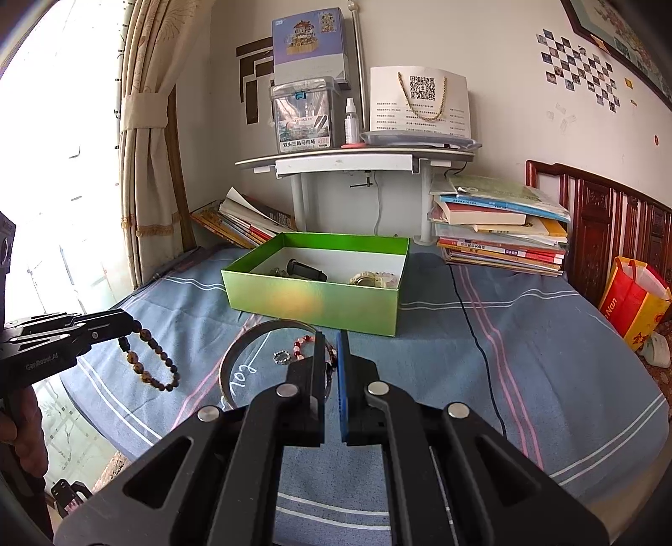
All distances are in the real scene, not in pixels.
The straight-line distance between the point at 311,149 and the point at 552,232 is 22 in.
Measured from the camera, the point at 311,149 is 21 in away.
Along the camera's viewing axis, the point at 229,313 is 16 in out.
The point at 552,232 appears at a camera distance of 15 in.
